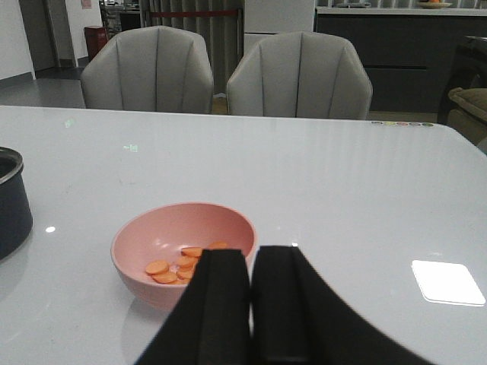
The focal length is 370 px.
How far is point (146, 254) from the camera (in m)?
0.398
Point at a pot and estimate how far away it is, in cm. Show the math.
Pixel: (16, 216)
Edge pixels: (16, 151), (16, 248)
Span in the image = 248 − 151 = 97 px
Actual span ≈ 11.2 cm
Distance from the camera = focal length × actual span / span in the image = 370 × 11.2 / 97 = 42.7 cm
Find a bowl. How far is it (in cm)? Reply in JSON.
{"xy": [156, 235], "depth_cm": 41.0}
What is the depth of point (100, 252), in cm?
42.9
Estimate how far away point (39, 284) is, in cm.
38.2
